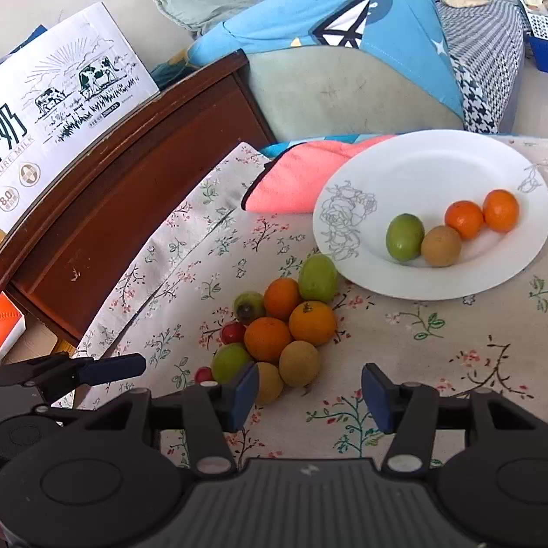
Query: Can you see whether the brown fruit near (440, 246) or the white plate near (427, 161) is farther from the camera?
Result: The white plate.
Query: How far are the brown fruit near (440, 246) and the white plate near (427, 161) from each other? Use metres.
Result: 0.130 metres.
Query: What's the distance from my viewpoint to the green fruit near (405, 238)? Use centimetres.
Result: 21.6 centimetres.
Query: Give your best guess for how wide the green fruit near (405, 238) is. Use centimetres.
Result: 2.6 centimetres.
